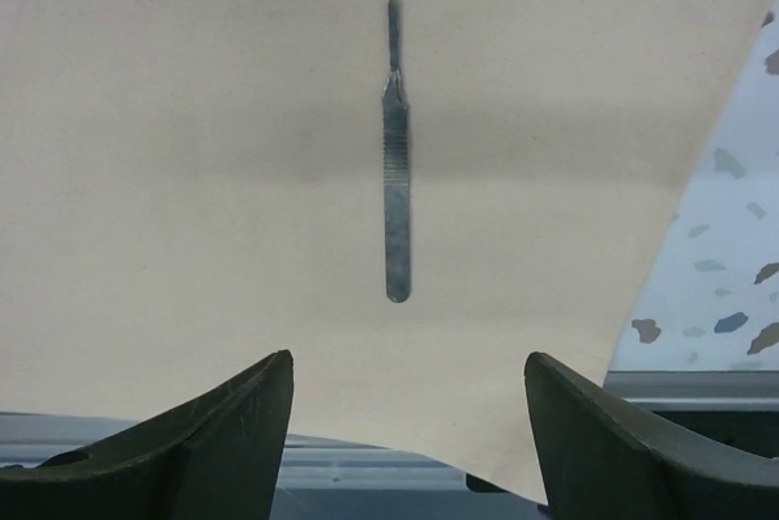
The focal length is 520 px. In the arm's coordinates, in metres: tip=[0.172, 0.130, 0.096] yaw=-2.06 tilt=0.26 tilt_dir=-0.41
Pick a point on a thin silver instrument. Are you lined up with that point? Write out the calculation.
Thin silver instrument: at (396, 109)
Going straight down, the gripper lands at: (415, 228)
Offset right in the picture ≈ -0.007 m
Offset up in the picture ≈ 0.049 m
Picture right, in the arm's axes = (cos(yaw), sin(yaw)) = (cos(-2.06), sin(-2.06)) = (-0.470, -0.883)
Picture up, in the arm's axes = (-sin(yaw), cos(yaw)) = (0.883, -0.470)
Move = offset right × picture right + offset up × picture up = -0.007 × (-0.470, -0.883) + 0.049 × (0.883, -0.470) = (0.047, -0.017) m
Goal = tip + move = (0.172, 0.130) + (0.047, -0.017) = (0.219, 0.113) m
Distance to move = √(0.047² + (-0.017)²) = 0.050 m
Lined up (within 0.02 m)? 0.050 ≥ 0.02, so no
